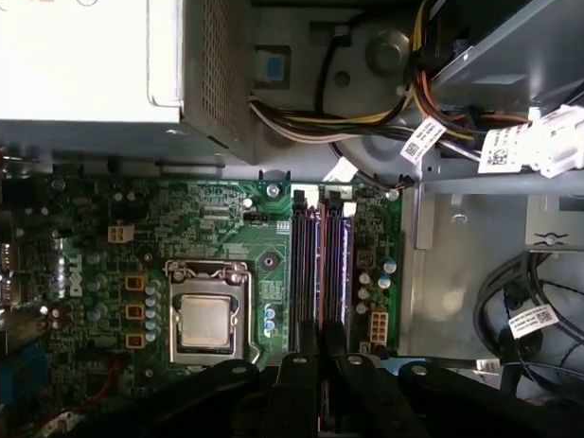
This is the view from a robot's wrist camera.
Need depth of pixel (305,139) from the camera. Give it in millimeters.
That's 220 mm.

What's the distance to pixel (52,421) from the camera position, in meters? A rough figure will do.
Its depth is about 0.24 m.

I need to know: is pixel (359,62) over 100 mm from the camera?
yes

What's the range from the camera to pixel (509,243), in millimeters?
That's 246 mm.

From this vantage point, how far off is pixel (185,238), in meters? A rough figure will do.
Roughly 0.23 m from the viewpoint.

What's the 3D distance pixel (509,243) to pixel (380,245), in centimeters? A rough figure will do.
About 9 cm.

